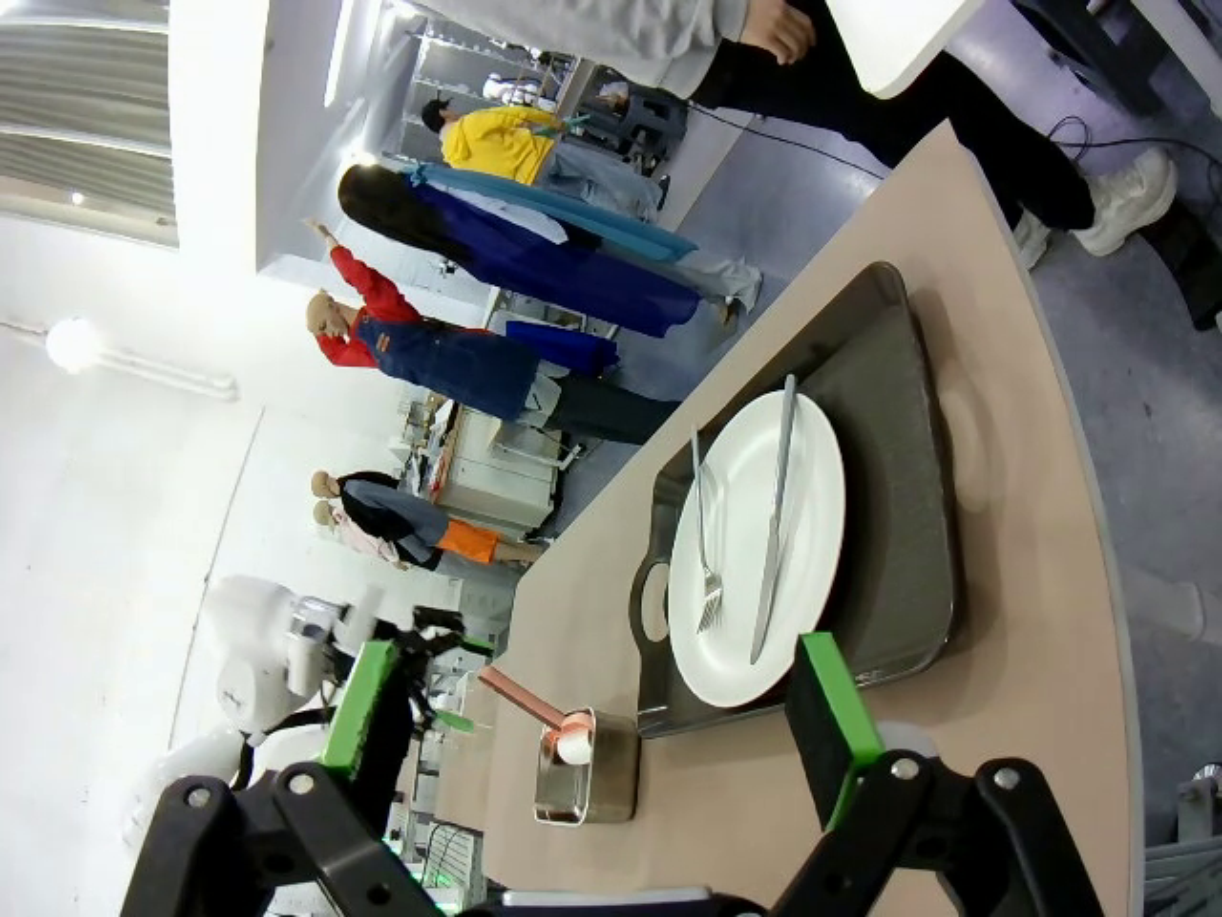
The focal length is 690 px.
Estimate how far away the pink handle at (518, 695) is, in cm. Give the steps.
Physical size ~ 10.3 cm
Opposite edges: (482, 671), (559, 723)
Size in the image = sqrt((559 - 482)**2 + (723 - 671)**2) = 93 px
Distance = focal length * physical size / size in the image = 690 * 10.3 / 93 = 76.4 cm
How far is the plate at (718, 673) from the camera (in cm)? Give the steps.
Physical size ~ 21.8 cm
Opposite edges: (725, 706), (778, 438)
Size in the image = sqrt((778 - 725)**2 + (706 - 438)**2) = 273 px
Distance = focal length * physical size / size in the image = 690 * 21.8 / 273 = 55.1 cm
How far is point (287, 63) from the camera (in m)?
3.05
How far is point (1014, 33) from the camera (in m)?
1.43
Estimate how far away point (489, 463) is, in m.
4.73
